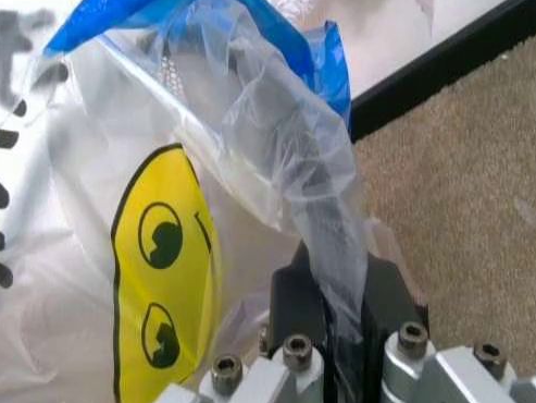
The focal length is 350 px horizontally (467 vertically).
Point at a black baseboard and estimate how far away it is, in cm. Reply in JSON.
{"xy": [516, 16], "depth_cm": 38.2}
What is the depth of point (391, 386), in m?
0.091
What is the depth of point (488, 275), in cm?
35.4
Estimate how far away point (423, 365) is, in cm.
8.7
